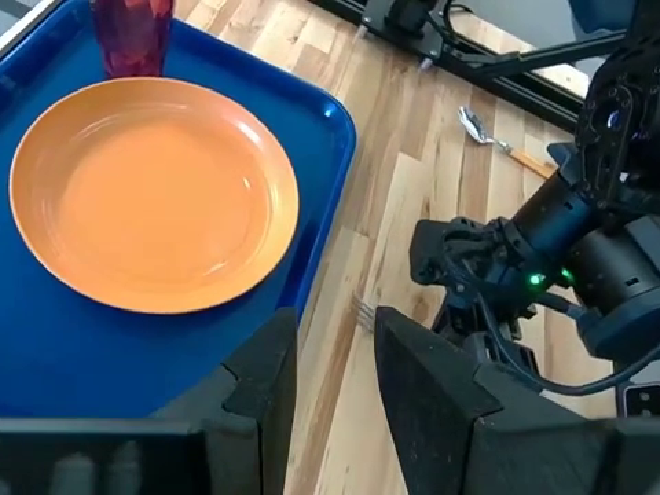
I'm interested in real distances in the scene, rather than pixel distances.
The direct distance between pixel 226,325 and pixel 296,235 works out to 12.1 centimetres.
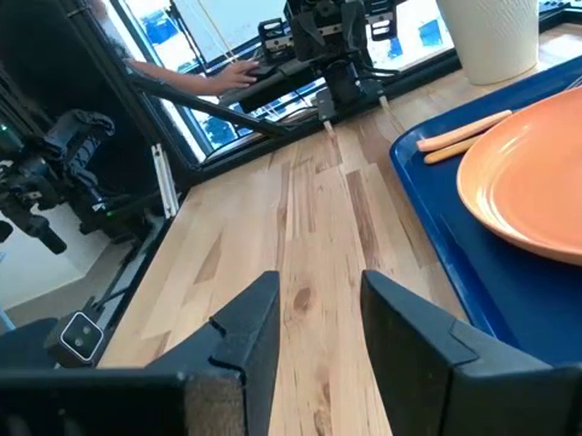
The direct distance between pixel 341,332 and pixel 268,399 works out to 24.3 centimetres.
